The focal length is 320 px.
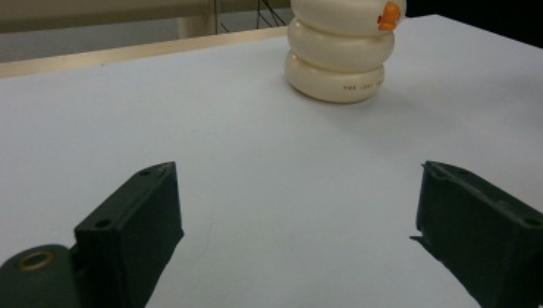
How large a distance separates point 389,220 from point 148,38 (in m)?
1.701

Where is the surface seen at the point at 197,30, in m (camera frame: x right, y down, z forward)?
(-0.411, -0.689, 1.775)

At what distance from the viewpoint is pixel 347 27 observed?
0.877 feet

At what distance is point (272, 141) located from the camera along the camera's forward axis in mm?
265

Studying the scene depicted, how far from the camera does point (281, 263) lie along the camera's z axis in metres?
0.177

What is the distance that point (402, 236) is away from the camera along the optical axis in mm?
199

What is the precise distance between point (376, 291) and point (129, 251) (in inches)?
5.61

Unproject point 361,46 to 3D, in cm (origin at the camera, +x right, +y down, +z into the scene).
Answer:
(7.9, -9.4, 27.7)

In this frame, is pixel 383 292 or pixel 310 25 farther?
pixel 310 25

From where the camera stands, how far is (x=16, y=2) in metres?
1.278

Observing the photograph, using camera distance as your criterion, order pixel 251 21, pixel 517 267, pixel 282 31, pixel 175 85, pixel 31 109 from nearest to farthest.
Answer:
1. pixel 517 267
2. pixel 31 109
3. pixel 175 85
4. pixel 282 31
5. pixel 251 21

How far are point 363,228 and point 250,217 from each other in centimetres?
7.2

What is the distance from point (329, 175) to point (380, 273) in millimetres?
82

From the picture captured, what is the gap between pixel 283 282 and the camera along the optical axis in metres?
0.169

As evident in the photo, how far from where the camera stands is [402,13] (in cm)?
26.7

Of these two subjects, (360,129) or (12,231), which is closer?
(12,231)

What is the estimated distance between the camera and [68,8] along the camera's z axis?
137.8 cm

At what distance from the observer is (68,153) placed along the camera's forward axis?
233mm

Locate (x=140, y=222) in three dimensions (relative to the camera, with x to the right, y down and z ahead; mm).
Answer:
(-30, 16, 74)

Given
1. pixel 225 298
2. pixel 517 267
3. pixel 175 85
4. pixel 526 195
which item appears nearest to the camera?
pixel 517 267

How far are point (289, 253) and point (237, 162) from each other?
0.086 meters

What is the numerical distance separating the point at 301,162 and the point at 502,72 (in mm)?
359

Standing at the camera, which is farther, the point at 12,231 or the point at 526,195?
the point at 526,195
